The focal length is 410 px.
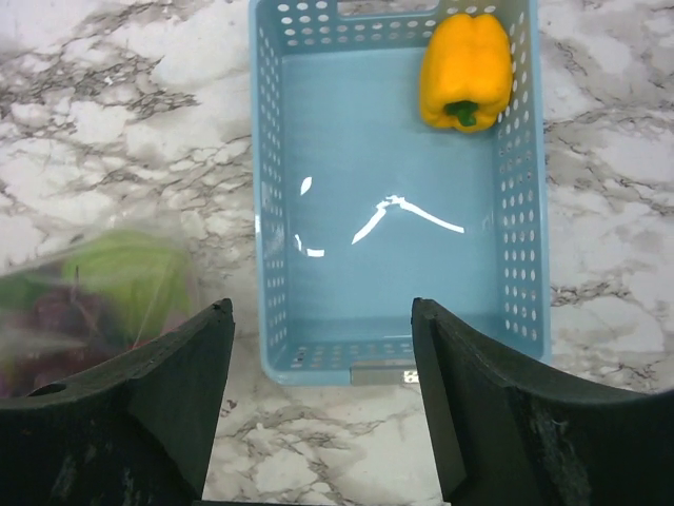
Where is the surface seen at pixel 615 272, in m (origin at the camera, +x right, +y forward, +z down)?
(0.253, 0.375, 0.015)

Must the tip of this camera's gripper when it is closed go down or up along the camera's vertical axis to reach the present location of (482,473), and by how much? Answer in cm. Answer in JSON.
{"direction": "down", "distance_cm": 2.2}

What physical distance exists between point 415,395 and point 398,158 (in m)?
0.220

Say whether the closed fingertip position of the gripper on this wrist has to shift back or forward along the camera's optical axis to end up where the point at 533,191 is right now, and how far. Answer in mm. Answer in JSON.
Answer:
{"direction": "forward", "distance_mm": 155}

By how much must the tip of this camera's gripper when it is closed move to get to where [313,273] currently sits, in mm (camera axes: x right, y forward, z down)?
(-19, 233, -3)

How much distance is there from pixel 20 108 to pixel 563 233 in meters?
0.531

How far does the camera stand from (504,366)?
0.274ft

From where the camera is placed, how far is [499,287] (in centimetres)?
37.2

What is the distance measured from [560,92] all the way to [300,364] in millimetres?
336

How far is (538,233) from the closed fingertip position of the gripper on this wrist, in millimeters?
213

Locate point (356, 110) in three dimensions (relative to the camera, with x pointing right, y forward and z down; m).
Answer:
(0.015, 0.381, -0.135)

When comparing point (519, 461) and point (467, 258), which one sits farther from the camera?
point (467, 258)

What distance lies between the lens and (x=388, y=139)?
0.380m

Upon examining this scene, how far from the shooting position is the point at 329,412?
1.265 ft

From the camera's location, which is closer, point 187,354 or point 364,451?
point 187,354

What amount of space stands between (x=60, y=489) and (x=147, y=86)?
41.0 cm

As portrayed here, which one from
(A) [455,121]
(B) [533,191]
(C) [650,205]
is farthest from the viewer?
(C) [650,205]

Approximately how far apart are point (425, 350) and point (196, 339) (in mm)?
68

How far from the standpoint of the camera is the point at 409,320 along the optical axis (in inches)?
14.95

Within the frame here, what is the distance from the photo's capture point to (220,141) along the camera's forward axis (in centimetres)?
38.9

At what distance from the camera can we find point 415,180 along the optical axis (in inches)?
14.92

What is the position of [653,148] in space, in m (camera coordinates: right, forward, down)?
(0.287, 0.373, -0.099)

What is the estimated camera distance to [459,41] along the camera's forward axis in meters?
0.315

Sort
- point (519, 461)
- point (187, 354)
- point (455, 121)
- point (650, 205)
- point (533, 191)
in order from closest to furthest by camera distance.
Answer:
point (519, 461) → point (187, 354) → point (533, 191) → point (455, 121) → point (650, 205)

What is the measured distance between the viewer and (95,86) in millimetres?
393
